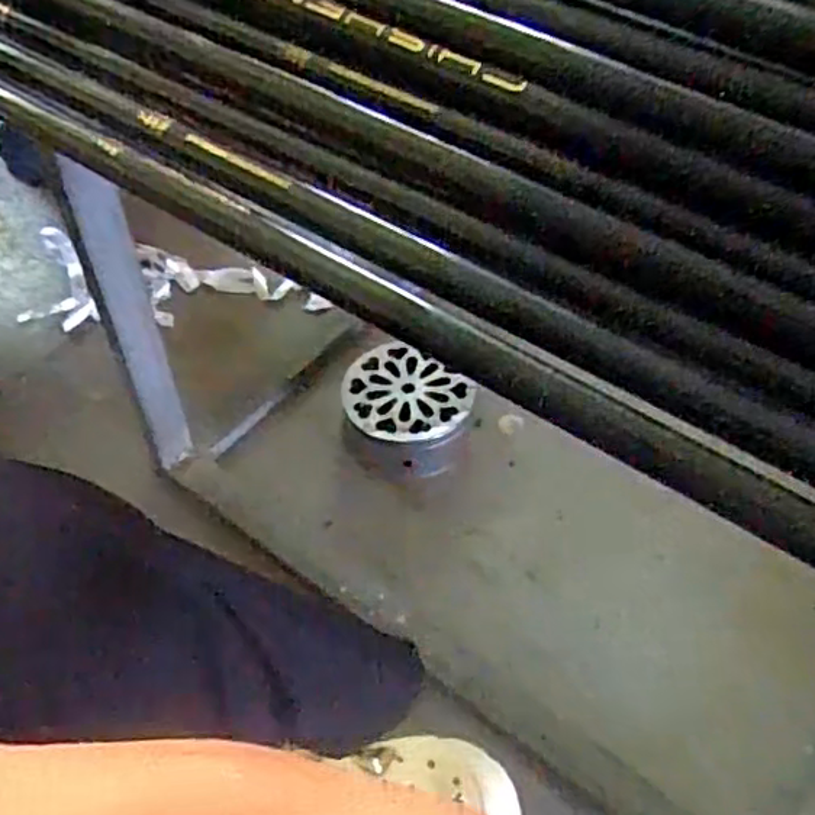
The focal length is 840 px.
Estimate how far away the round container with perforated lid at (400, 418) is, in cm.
88.5
